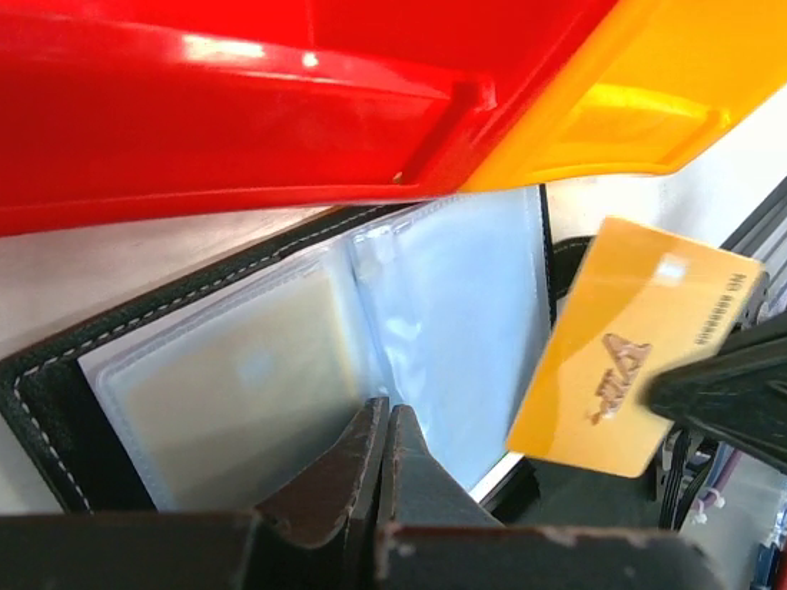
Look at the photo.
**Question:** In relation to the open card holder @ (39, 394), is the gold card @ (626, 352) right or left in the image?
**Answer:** right

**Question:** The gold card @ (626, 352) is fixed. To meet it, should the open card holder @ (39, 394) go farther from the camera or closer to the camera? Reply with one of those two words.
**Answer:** farther

